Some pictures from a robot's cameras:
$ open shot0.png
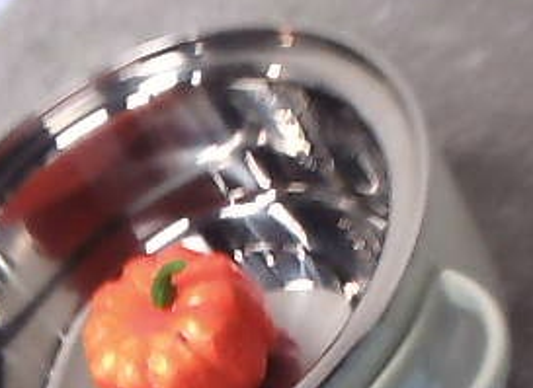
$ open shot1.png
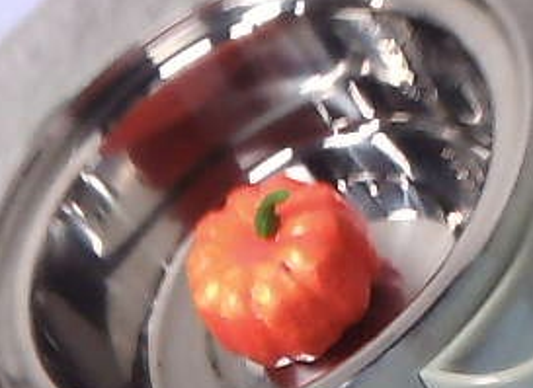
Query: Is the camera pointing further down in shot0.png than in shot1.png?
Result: no
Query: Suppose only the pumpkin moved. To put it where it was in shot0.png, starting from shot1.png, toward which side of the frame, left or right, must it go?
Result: left
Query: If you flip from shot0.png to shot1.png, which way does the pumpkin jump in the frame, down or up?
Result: up
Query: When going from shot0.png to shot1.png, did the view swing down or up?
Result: down
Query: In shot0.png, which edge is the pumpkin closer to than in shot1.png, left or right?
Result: left
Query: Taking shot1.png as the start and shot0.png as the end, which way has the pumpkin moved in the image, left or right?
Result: left
